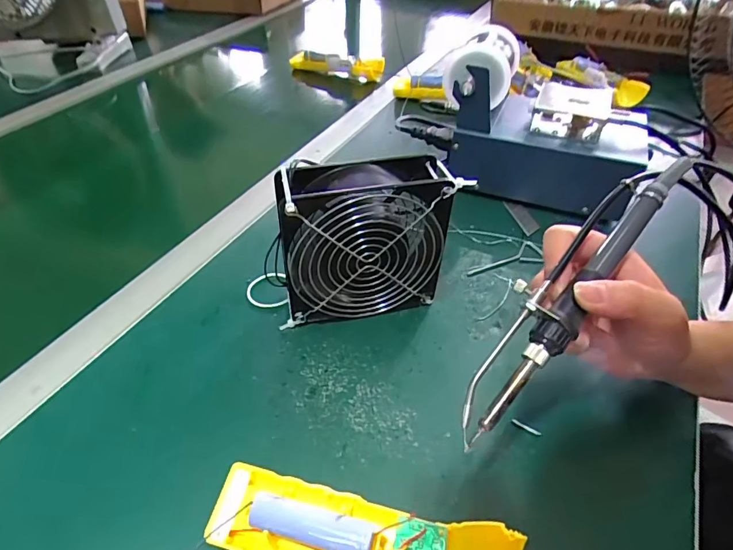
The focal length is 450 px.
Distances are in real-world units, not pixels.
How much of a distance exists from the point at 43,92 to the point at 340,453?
79.7 centimetres

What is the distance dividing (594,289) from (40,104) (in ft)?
2.820

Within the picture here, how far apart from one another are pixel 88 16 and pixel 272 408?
799 millimetres

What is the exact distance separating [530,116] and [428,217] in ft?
0.768

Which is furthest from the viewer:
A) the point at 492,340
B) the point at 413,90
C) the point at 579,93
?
the point at 413,90

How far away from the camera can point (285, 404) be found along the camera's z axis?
316mm

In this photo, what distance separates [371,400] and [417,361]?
49 millimetres

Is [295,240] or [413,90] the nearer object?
[295,240]

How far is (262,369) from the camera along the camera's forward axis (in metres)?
0.335

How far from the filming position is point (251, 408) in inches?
12.23

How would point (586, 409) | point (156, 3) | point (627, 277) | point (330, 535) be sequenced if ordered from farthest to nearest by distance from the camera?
point (156, 3), point (586, 409), point (627, 277), point (330, 535)

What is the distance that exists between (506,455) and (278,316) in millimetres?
197

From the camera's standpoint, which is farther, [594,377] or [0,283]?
[0,283]

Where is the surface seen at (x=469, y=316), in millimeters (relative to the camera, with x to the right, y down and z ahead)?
(85, 34, 378)

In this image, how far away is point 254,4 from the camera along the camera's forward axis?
104.5cm

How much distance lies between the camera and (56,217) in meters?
1.110

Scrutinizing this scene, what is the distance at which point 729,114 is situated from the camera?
24.35 inches

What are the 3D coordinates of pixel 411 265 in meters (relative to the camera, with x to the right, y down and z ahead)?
(0.034, -0.007, 0.346)

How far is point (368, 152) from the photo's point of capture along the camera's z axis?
0.597 meters

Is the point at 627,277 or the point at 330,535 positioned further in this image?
the point at 627,277

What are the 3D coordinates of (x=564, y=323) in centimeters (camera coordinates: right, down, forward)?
(10.6, 2.6, 24.8)

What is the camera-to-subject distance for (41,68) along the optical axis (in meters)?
0.856

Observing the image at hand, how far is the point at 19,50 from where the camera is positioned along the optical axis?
2.712ft
